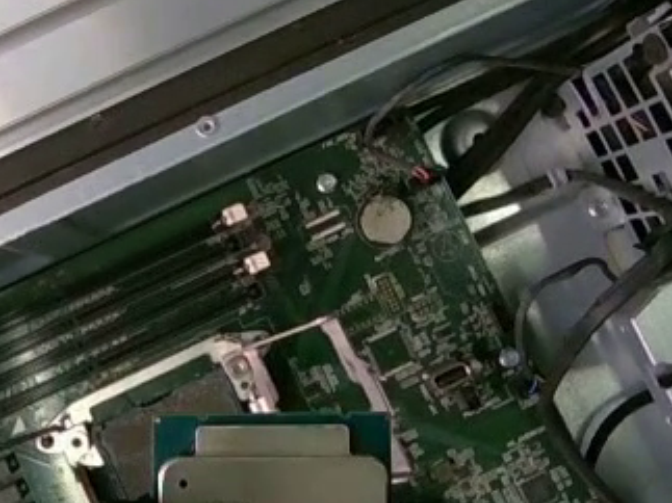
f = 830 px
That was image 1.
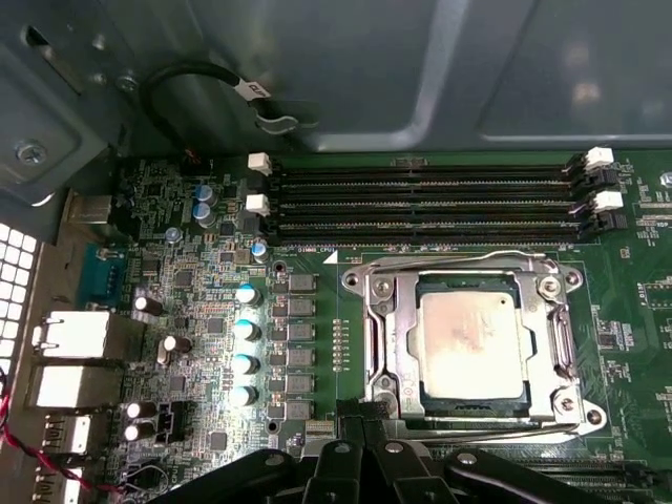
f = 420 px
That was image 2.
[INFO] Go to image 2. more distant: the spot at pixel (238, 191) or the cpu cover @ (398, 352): the spot at pixel (238, 191)
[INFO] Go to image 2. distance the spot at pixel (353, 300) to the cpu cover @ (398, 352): 2.9 cm
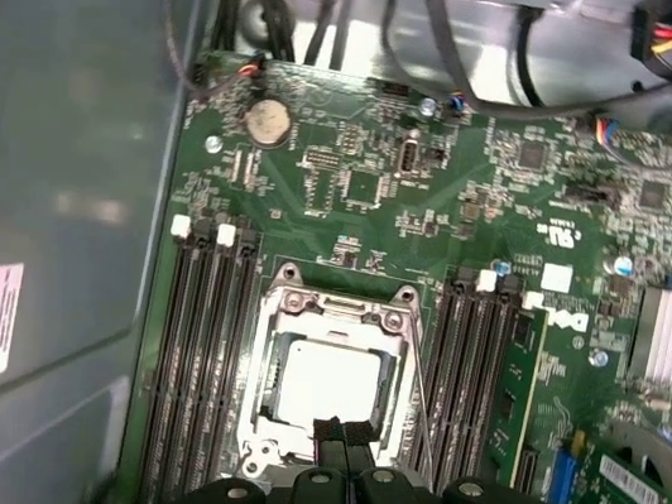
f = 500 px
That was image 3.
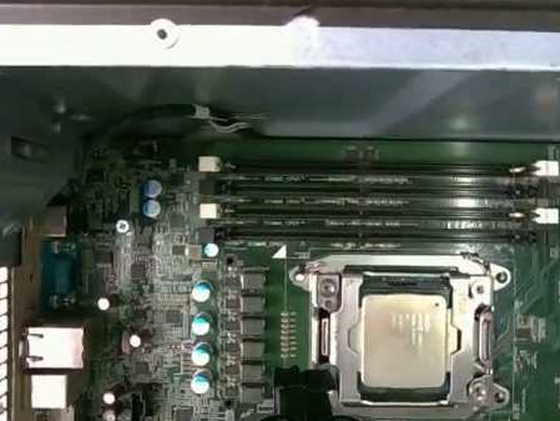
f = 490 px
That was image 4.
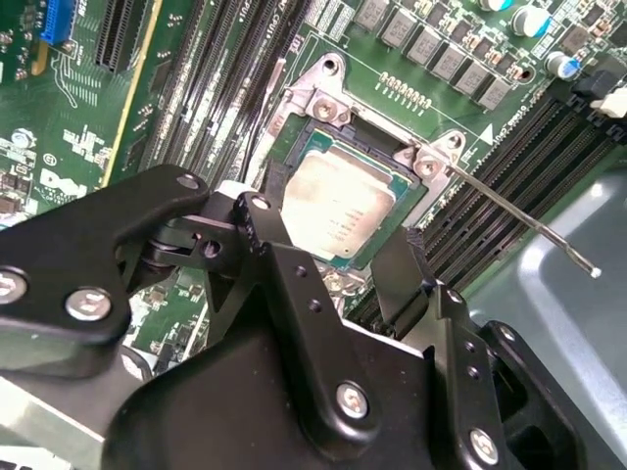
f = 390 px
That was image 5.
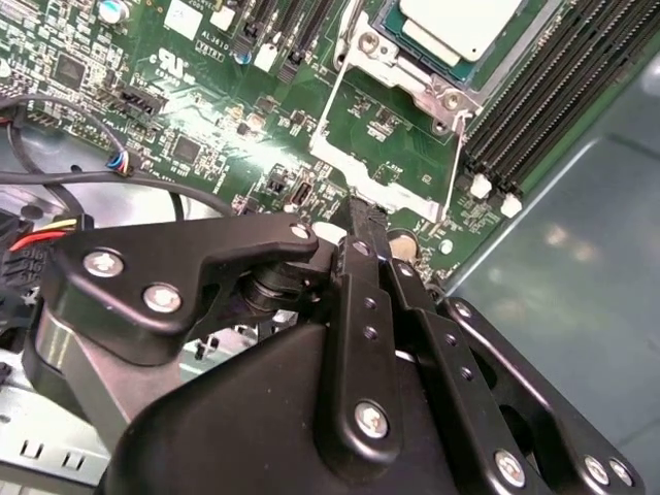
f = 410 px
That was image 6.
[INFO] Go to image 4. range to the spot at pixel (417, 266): 23.0 cm
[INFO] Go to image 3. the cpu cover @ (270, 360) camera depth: 23.0 cm
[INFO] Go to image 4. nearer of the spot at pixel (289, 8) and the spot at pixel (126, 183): the spot at pixel (289, 8)
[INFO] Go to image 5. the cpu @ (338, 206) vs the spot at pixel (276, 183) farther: the cpu @ (338, 206)
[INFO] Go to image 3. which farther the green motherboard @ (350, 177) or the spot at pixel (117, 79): the green motherboard @ (350, 177)
